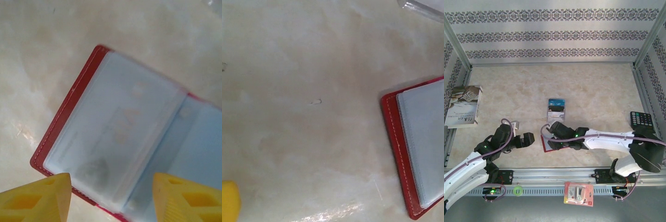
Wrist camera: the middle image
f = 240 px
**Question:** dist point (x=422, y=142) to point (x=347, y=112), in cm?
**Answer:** About 7.1 centimetres, straight-line.

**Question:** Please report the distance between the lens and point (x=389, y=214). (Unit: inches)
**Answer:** The depth is 7.1 inches.

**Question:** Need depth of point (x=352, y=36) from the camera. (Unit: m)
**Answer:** Close to 0.174 metres.

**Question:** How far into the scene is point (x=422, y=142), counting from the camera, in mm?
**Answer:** That's 189 millimetres.

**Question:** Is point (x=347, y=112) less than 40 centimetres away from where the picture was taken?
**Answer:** Yes

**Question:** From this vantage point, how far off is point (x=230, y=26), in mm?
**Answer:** Its depth is about 134 millimetres.

